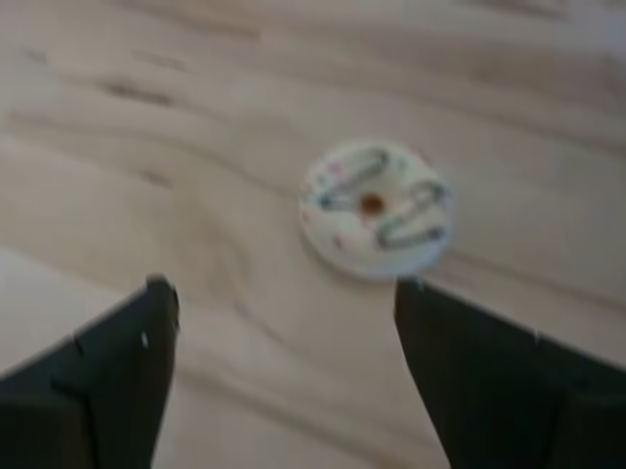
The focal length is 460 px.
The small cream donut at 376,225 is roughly 4.8cm across.
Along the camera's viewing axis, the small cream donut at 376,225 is 14.1cm out.
